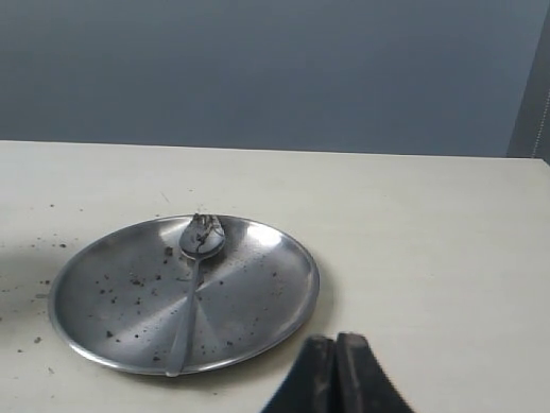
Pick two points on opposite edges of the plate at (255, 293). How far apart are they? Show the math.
Real size ≈ 19.7 cm
Edges: (50, 317), (318, 272)
Size in the image = sqrt((318 - 50)^2 + (317 - 272)^2) = 272 px
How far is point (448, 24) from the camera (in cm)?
91.3
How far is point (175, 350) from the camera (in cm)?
36.0
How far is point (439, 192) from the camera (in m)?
0.61
